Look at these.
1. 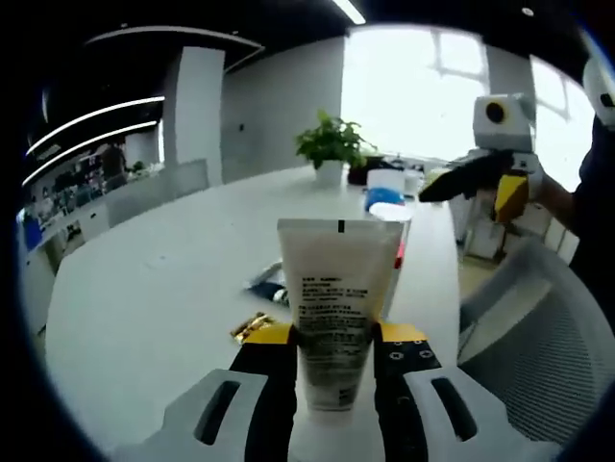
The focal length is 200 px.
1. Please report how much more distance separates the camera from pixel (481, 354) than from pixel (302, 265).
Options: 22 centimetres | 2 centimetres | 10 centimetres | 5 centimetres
10 centimetres
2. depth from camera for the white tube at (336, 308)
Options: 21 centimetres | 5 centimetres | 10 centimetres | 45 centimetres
10 centimetres
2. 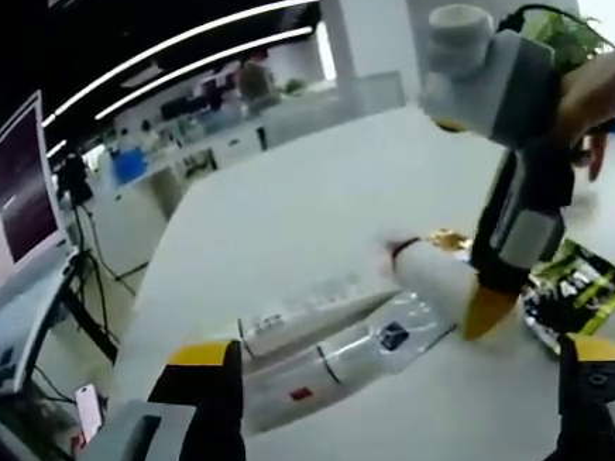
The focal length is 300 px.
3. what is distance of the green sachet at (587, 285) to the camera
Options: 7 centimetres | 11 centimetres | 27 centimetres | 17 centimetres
17 centimetres
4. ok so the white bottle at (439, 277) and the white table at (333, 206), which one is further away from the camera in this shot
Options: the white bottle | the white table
the white table
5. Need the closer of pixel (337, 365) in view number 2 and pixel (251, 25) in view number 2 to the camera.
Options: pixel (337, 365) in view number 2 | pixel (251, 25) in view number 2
pixel (337, 365) in view number 2
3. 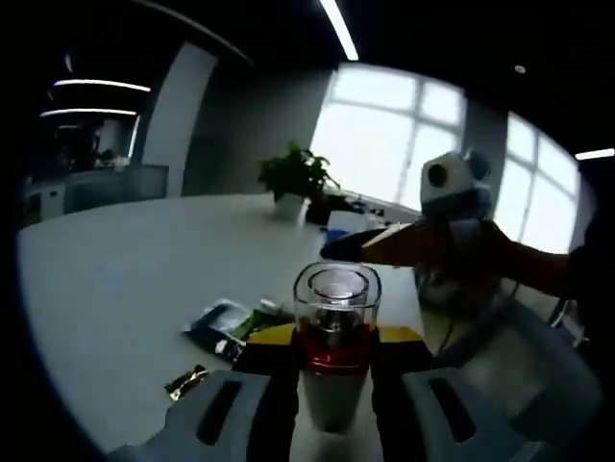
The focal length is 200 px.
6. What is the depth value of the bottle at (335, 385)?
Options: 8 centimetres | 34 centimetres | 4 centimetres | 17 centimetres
8 centimetres
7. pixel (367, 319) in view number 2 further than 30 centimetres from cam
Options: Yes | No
No
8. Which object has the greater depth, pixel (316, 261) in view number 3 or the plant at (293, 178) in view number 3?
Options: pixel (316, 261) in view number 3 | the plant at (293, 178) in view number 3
the plant at (293, 178) in view number 3
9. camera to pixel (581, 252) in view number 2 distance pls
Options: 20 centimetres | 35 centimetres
20 centimetres
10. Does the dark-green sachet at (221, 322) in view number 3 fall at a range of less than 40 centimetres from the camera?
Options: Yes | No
Yes
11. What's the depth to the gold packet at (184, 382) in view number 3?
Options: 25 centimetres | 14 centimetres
14 centimetres
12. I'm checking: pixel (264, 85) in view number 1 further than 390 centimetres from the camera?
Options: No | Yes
No
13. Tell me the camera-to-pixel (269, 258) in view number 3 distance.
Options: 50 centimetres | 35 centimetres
50 centimetres
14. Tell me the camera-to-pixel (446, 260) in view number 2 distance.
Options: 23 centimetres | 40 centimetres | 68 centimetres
23 centimetres
